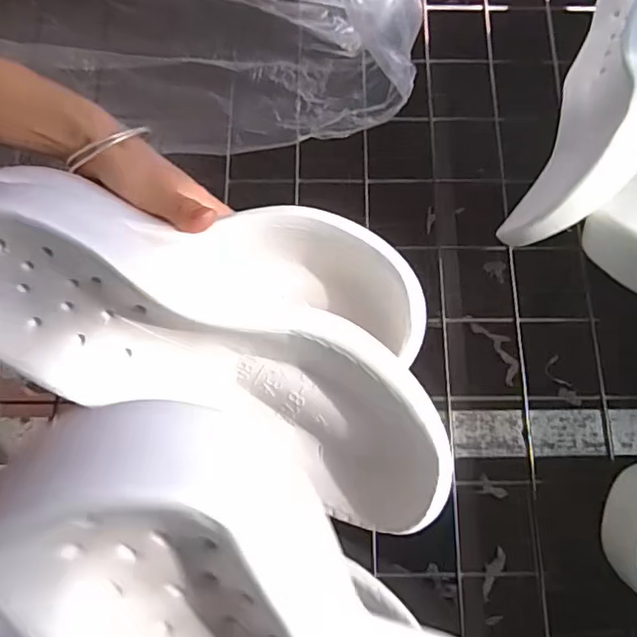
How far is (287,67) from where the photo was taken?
537 mm

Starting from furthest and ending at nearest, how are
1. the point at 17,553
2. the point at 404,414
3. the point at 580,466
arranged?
the point at 580,466 > the point at 404,414 > the point at 17,553

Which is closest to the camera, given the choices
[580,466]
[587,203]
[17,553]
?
[17,553]

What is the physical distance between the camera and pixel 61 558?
0.201 meters

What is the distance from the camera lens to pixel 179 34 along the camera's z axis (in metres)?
0.533

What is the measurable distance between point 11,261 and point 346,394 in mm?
199

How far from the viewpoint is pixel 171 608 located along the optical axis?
22.1 centimetres

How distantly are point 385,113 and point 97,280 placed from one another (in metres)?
0.323

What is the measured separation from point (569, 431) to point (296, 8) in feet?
1.565

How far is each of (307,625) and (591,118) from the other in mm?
492

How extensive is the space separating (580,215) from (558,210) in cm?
1.9

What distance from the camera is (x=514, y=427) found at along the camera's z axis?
1.540ft

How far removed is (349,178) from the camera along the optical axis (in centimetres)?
52.0

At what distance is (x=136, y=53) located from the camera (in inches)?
20.97

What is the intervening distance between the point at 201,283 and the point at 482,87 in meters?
0.383

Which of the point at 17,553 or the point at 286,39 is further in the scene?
the point at 286,39

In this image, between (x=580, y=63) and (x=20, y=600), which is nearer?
(x=20, y=600)

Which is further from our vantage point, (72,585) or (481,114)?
(481,114)

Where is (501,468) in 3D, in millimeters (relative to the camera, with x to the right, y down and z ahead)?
(150, 121, 463)

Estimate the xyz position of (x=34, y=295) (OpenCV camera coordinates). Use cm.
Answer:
(-16.2, -1.5, 33.0)

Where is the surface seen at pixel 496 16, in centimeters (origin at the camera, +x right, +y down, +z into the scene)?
(18.5, -31.5, 55.0)

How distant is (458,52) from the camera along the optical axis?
0.545 metres

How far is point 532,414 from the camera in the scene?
0.472m
